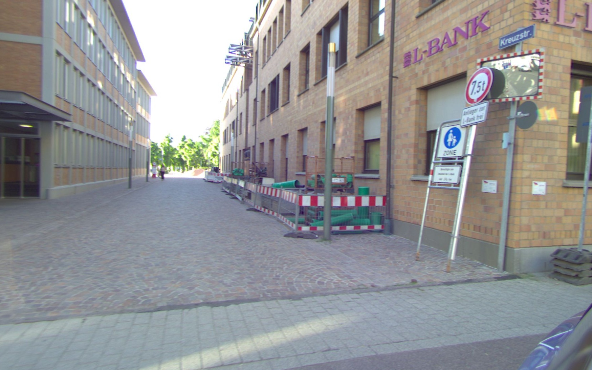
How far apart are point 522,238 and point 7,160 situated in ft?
71.2

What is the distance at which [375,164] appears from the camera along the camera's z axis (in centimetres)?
1104

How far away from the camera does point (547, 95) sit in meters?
5.79

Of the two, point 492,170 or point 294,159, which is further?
point 294,159

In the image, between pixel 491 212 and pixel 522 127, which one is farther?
pixel 491 212

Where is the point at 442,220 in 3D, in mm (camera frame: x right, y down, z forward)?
(3119, 721, 7333)

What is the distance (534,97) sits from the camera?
18.7ft

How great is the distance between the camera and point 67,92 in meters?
16.6

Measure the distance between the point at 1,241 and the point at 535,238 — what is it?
9.80m

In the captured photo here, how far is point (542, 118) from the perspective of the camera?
18.9 feet

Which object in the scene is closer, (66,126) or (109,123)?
(66,126)

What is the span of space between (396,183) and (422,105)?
198 centimetres

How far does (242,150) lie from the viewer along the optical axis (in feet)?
109

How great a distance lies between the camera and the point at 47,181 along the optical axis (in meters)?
14.4

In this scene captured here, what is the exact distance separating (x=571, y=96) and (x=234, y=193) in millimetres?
15141

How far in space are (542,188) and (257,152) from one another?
21.8 metres

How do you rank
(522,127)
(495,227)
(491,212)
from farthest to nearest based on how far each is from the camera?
1. (491,212)
2. (495,227)
3. (522,127)

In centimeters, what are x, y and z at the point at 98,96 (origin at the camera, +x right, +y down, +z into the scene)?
(-1359, -587, 2237)

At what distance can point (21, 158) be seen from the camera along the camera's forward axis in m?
17.3

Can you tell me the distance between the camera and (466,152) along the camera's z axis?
585 centimetres

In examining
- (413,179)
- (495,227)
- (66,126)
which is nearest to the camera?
(495,227)

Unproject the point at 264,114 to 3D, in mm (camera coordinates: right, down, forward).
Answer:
(-2400, -5087, 25146)

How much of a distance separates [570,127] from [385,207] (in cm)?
430
